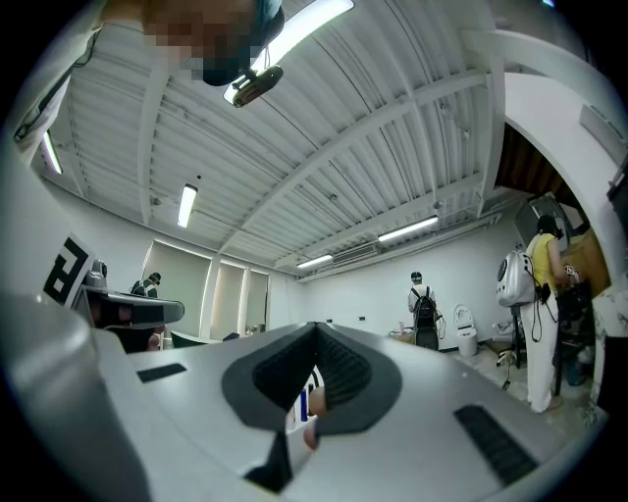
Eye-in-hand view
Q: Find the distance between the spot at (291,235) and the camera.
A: about 336.6 cm
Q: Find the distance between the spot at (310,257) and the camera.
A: about 427.8 cm
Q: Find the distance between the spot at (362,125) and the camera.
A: about 119.8 cm
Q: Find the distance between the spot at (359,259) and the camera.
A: about 401.6 cm
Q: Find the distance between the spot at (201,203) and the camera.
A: about 218.1 cm
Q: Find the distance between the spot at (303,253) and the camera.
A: about 389.3 cm
